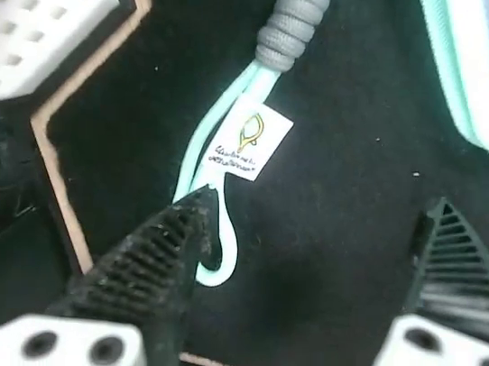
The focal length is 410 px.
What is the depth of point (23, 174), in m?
0.159
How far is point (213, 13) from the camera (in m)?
0.149
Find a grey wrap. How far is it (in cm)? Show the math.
Location: (298, 1)
Edges: (275, 4), (318, 25)
Size in the image = sqrt((318 - 275)^2 + (25 - 4)^2) = 48 px
Actual size: about 1.7 cm
Depth = focal length * actual size / size in the image = 410 * 1.7 / 48 = 14.5 cm
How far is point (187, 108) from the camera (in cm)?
15.6
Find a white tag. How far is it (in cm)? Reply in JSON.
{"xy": [247, 145], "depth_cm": 15.9}
